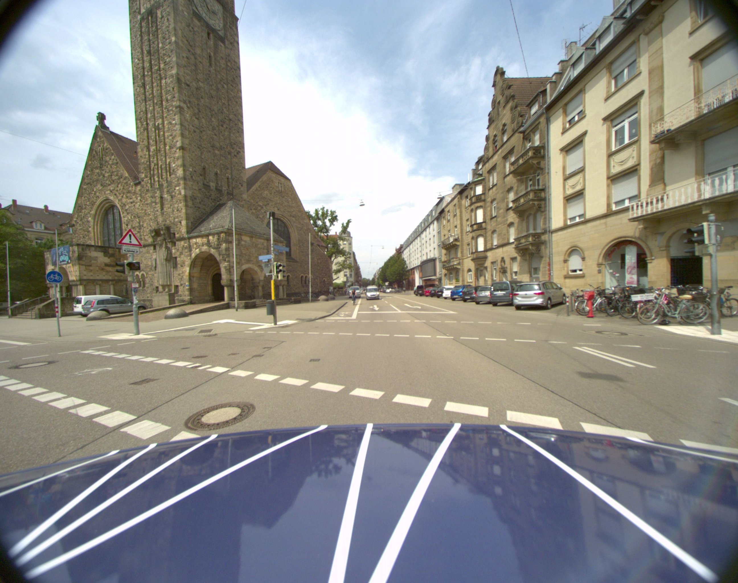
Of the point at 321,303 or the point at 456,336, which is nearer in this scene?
the point at 456,336

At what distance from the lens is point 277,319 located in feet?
52.4

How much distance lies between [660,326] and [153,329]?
2129cm

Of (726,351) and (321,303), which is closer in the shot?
(726,351)

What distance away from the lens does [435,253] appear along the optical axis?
5728cm

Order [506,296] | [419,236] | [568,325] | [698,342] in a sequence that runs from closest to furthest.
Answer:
1. [698,342]
2. [568,325]
3. [506,296]
4. [419,236]

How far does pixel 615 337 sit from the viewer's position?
7.83 meters

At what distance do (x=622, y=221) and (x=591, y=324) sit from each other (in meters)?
9.81

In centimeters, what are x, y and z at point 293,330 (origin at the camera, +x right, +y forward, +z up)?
(-359, 1218, -168)

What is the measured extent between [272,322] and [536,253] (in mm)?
21748

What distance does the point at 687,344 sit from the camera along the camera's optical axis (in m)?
6.83

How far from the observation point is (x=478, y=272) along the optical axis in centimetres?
3556

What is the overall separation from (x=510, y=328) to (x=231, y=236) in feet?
71.8

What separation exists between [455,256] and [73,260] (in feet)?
152

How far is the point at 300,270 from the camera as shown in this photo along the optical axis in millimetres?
40996

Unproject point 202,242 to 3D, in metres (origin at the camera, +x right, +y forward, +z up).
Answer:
(-14.85, 22.95, 4.61)

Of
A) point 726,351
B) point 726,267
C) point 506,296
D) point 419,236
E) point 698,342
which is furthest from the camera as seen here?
point 419,236

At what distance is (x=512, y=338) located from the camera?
816 centimetres

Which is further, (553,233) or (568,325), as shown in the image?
(553,233)

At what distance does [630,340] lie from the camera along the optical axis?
24.5 feet

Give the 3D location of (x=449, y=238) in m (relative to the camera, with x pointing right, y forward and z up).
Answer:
(13.93, 45.77, 9.77)

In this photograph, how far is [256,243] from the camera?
24.4 meters

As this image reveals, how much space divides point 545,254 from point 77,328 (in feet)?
108
